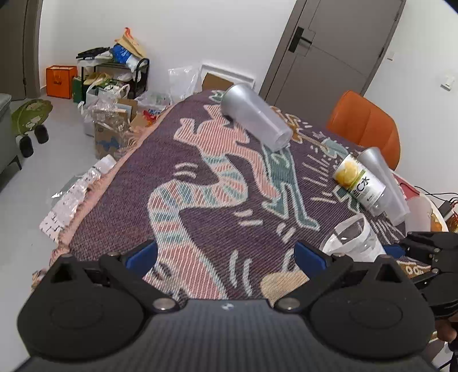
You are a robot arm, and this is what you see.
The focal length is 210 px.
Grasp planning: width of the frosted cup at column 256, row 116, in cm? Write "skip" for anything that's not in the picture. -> 6.8cm, roughly.
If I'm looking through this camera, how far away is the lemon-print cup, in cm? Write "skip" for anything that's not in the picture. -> 34.3cm, roughly.
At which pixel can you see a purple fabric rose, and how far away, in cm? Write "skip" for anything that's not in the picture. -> skip
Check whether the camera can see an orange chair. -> Yes
